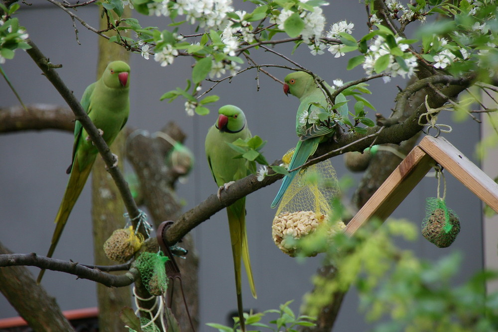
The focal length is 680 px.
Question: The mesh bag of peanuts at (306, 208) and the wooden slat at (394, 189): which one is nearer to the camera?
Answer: The wooden slat.

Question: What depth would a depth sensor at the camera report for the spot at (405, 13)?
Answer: 104.4 centimetres.

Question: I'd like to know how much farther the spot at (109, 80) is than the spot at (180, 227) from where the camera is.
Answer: 26.9 centimetres.

